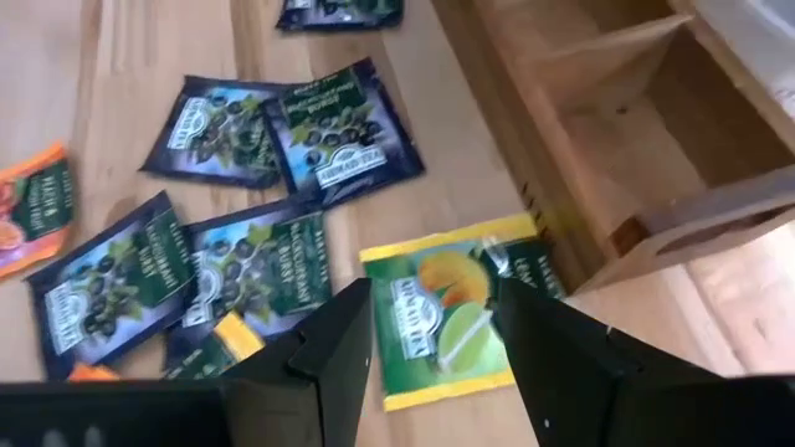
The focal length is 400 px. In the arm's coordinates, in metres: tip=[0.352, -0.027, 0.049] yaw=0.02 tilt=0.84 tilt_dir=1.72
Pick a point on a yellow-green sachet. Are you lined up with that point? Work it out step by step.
Yellow-green sachet: pixel (466, 309)
Spot straight below the gripper: (452, 335)
Gap right in the image ≈ 0.006 m
Gap up in the image ≈ 0.010 m
Image right, in the arm's axes = (cos(yaw), sin(yaw)) = (cos(0.02), sin(0.02)) = (1.000, 0.020)
Image up, in the arm's axes = (-sin(yaw), cos(yaw)) = (-0.020, 1.000)
Move = gap right × image right + gap up × image up = 0.006 × (1.000, 0.020) + 0.010 × (-0.020, 1.000) = (0.006, 0.010) m
Target = tip + move = (0.352, -0.027) + (0.006, 0.010) = (0.358, -0.017) m
Length of the move = √(0.006² + 0.010²) = 0.012 m
Lined up (within 0.02 m)? 0.012 < 0.02, so yes
